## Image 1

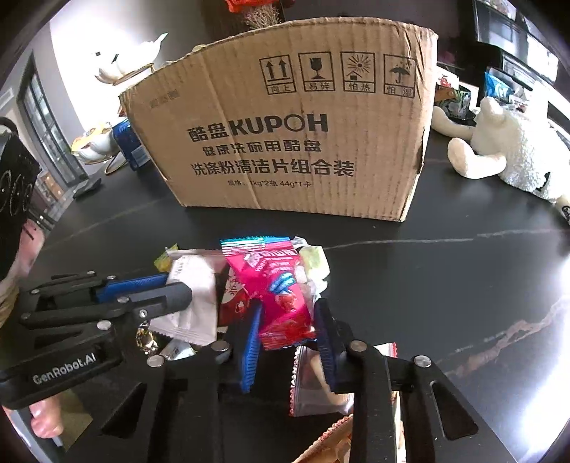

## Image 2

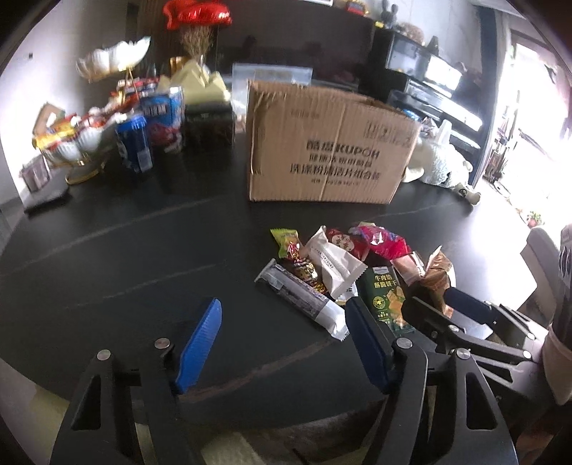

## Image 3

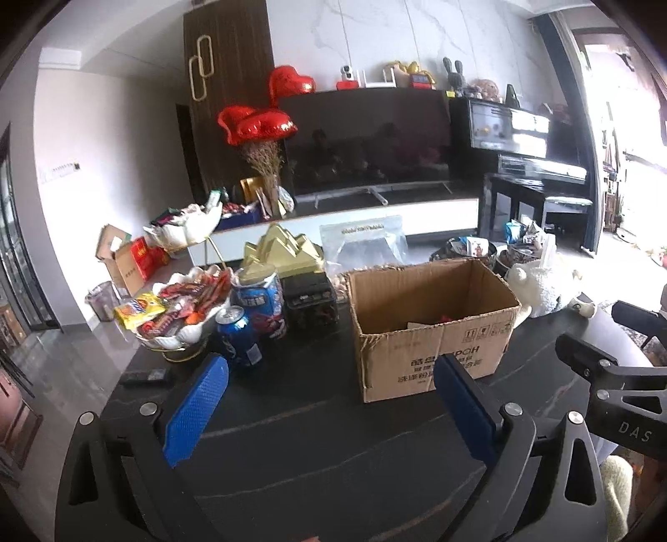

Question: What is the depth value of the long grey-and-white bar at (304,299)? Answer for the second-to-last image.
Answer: ~19.5 centimetres

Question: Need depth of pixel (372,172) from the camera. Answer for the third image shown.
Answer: ~162.5 centimetres

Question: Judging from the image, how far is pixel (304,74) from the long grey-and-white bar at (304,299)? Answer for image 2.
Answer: ~53.9 centimetres

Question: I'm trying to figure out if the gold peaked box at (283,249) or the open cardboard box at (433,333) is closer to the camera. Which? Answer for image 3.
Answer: the open cardboard box

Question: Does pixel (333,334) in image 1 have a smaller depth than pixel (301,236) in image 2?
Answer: yes

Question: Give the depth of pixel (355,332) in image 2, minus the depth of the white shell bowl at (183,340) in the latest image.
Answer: -31.5 centimetres

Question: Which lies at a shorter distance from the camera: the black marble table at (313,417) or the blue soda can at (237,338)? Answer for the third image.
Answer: the black marble table

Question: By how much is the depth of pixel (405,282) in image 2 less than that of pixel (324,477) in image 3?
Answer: 3.6 centimetres

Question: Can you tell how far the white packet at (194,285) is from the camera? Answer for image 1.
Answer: ~13.9 centimetres

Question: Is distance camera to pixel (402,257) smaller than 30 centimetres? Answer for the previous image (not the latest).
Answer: yes

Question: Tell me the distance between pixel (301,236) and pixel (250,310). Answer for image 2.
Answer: ~11.3 centimetres

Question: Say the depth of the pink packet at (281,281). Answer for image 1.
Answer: ~11.3 centimetres

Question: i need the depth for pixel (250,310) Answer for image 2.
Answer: ~19.7 centimetres

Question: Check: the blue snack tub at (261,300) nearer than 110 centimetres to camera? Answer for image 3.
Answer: yes

